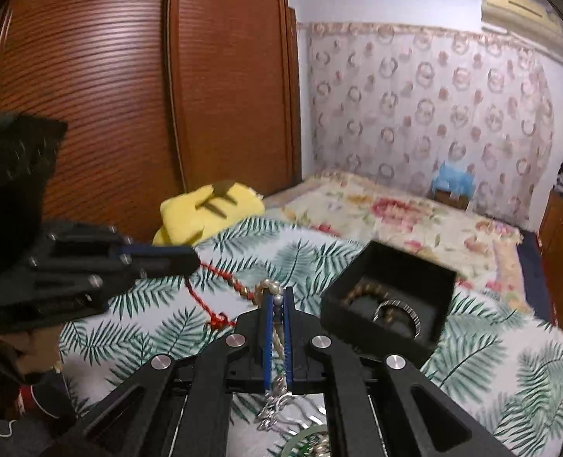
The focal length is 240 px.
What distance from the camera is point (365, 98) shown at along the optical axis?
1769mm

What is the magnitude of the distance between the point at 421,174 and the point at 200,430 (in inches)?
85.34

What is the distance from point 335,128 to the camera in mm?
2070

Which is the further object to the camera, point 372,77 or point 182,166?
point 372,77

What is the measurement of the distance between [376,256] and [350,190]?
106.9 centimetres

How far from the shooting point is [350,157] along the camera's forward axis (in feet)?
6.903

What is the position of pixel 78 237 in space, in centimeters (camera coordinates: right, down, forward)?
(-13.7, 0.5, 11.7)

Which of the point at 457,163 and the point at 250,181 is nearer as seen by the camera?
the point at 250,181

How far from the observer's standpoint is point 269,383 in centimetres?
6.5

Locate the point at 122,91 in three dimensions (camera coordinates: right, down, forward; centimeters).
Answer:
(-54.5, -47.9, 58.6)

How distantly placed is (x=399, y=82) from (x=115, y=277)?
2165 mm

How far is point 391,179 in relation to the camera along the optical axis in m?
1.945

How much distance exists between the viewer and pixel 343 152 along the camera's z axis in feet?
6.987

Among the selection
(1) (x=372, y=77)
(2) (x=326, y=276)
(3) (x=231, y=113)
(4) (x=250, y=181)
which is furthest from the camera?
(1) (x=372, y=77)

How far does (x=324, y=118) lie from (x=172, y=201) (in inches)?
74.11

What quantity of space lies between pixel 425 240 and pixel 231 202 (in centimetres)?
79.5

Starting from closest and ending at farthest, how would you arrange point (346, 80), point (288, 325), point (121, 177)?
point (288, 325) < point (121, 177) < point (346, 80)

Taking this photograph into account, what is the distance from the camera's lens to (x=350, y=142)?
204.0cm

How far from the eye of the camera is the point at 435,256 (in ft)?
2.547

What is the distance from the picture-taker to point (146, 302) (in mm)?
295

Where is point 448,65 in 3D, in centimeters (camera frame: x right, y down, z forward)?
(131.8, -129.2, 118.8)

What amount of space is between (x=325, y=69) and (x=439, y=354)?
2.321 meters

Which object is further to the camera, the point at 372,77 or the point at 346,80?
the point at 346,80
